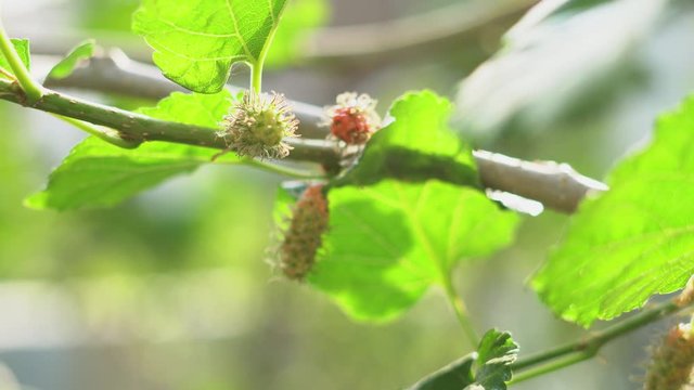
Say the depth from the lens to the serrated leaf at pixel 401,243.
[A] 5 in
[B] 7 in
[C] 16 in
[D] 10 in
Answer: C
